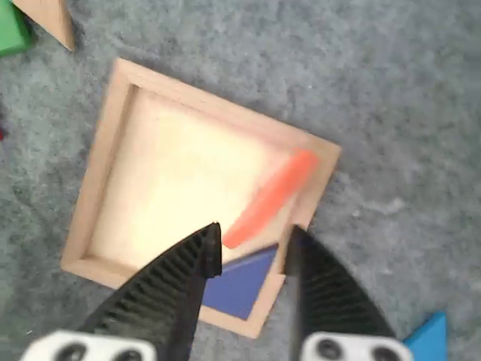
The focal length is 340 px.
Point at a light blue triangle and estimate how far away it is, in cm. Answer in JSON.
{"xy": [428, 339], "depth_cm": 19.9}
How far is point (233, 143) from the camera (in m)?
0.181
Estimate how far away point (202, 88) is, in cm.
17.5
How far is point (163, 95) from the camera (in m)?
0.175
